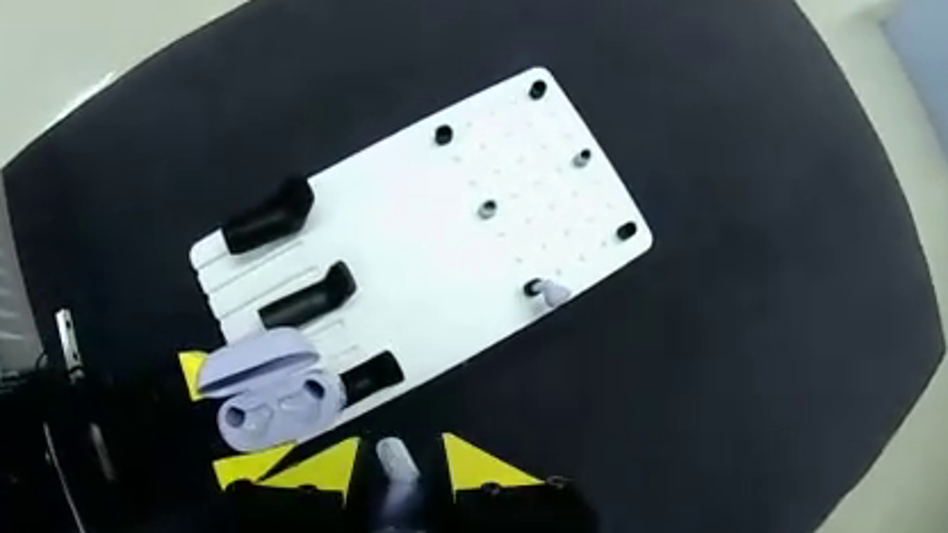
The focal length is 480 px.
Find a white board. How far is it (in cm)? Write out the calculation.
Pixel: (440, 272)
Endpoints: (363, 151), (477, 354)
Apparent size = sqrt((477 - 363)^2 + (354 - 151)^2) = 233 px
Physical size ≈ 15.8 cm
Distance from the camera = focal length * physical size / apparent size = 480 * 15.8 / 233 = 32.5 cm
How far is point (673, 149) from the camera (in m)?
0.331
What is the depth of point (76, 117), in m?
0.344
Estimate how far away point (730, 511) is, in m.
0.287
